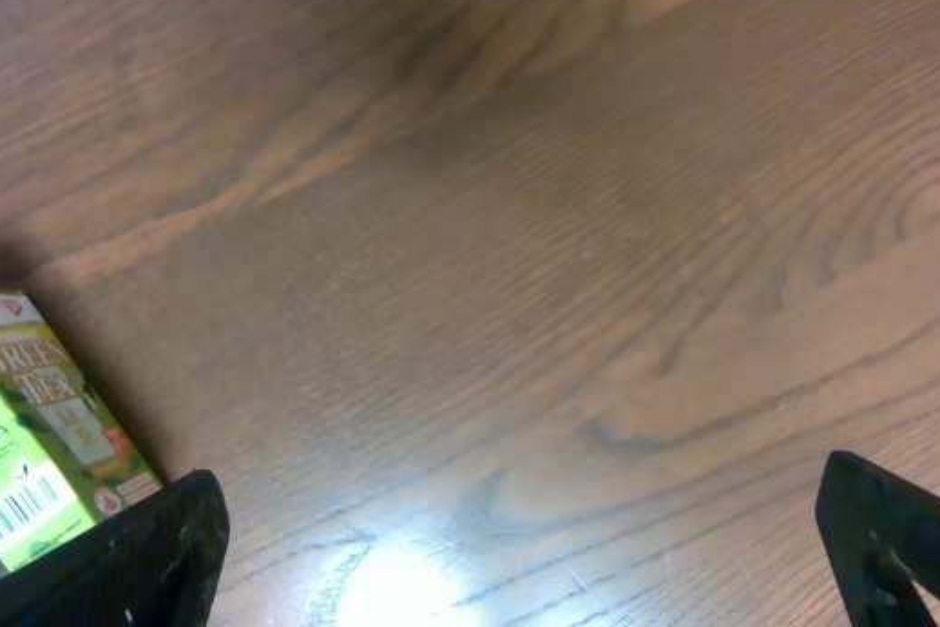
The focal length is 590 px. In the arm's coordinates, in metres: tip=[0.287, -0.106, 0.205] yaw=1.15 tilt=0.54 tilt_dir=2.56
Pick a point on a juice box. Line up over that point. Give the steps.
Juice box: pixel (40, 466)
Spot straight below the gripper: (470, 406)
Offset right in the image ≈ -0.175 m
Offset up in the image ≈ -0.020 m
Image right, in the arm's axes = (cos(yaw), sin(yaw)) = (cos(1.15), sin(1.15)) = (0.408, 0.913)
Image up, in the arm's axes = (-sin(yaw), cos(yaw)) = (-0.913, 0.408)
Move = offset right × image right + offset up × image up = -0.175 × (0.408, 0.913) + (-0.020) × (-0.913, 0.408) = (-0.053, -0.168) m
Target = tip + move = (0.287, -0.106) + (-0.053, -0.168) = (0.234, -0.274) m
Length of the move = √((-0.053)² + (-0.168)²) = 0.176 m
Lined up before the move (within 0.02 m)? 0.176 ≥ 0.02, so no
